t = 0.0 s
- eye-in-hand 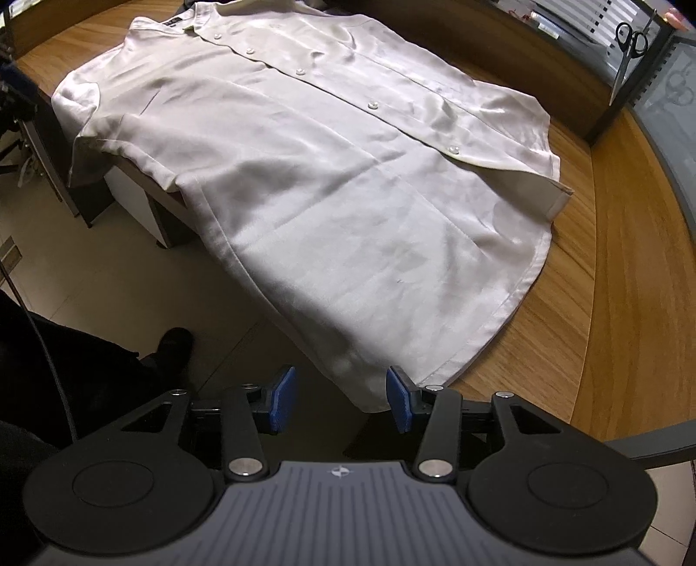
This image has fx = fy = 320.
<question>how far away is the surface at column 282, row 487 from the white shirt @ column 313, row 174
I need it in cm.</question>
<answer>Roughly 22.8 cm.</answer>
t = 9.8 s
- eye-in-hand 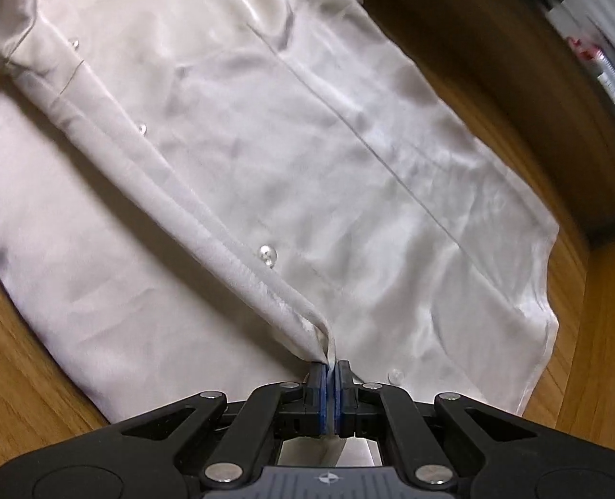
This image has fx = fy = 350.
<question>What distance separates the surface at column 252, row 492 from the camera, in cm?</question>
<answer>The depth is 4.8 cm.</answer>
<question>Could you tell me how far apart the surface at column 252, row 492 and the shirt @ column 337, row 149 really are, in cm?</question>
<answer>Looks like 21.5 cm.</answer>
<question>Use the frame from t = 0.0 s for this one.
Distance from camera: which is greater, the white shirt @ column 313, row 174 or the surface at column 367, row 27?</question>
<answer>The surface at column 367, row 27, it's more distant.</answer>
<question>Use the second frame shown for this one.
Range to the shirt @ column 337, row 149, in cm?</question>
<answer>That's 23.3 cm.</answer>
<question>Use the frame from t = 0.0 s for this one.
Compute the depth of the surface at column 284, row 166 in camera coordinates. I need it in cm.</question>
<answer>Its depth is about 23.6 cm.</answer>
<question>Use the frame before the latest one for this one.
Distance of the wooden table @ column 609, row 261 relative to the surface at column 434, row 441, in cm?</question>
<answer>About 33.6 cm apart.</answer>
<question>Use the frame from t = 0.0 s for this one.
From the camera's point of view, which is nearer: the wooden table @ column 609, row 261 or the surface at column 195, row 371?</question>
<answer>The wooden table @ column 609, row 261 is nearer.</answer>
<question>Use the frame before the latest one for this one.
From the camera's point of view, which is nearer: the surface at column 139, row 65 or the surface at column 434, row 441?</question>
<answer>The surface at column 434, row 441 sits closer.</answer>
